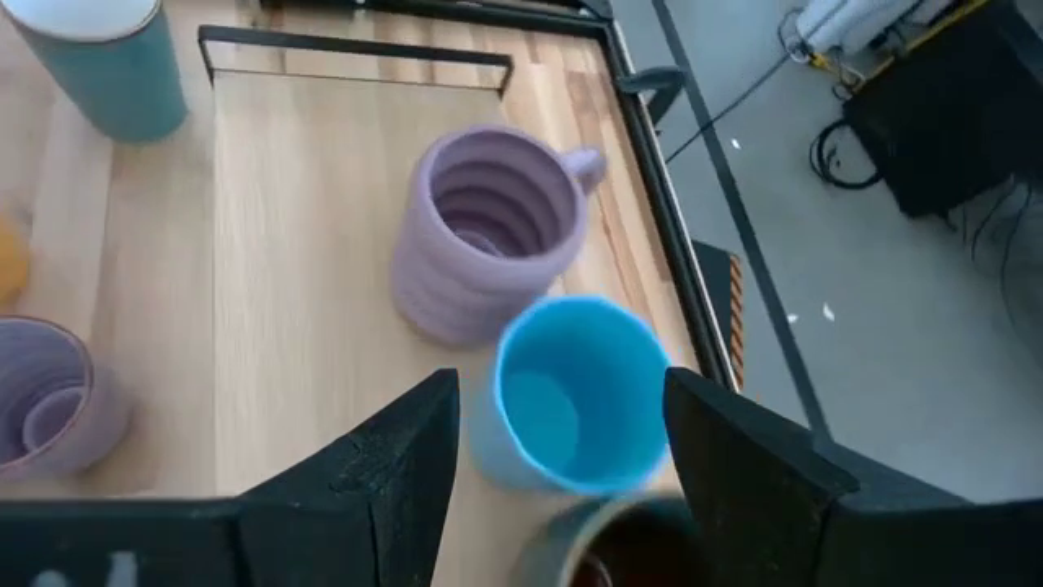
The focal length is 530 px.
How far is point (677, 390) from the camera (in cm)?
10.0
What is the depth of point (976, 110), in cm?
178.9
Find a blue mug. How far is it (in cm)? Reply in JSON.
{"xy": [566, 426], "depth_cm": 31.4}
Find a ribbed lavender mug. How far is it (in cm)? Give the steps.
Location: (494, 225)
Endpoints: (466, 345), (519, 133)
Size in pixels = √((519 − 466)² + (345 − 133)²) = 219 px
Actual size ≈ 11.6 cm
Depth = focal length × actual size ÷ size in pixels = 530 × 11.6 ÷ 219 = 28.1 cm
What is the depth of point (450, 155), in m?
0.25
